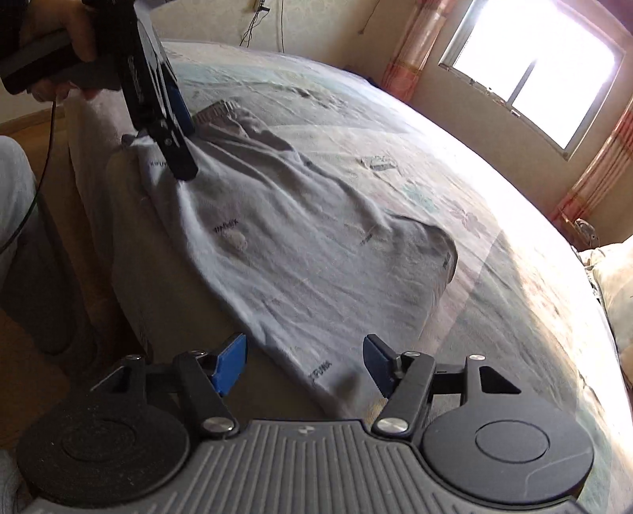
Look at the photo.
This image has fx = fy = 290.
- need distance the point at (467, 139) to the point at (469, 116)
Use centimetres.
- 21.6 centimetres
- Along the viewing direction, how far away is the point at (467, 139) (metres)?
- 2.071 metres
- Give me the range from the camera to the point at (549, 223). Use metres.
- 1.011 metres
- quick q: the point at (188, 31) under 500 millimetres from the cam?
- Nope
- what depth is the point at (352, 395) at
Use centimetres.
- 16.2 centimetres
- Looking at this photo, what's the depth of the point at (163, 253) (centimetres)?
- 18.3 centimetres
